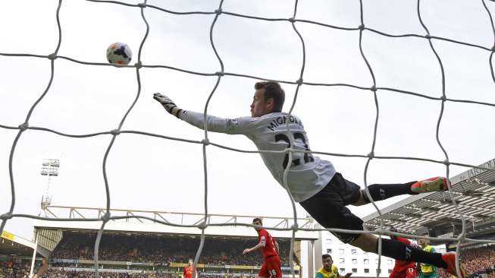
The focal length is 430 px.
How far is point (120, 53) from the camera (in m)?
3.71
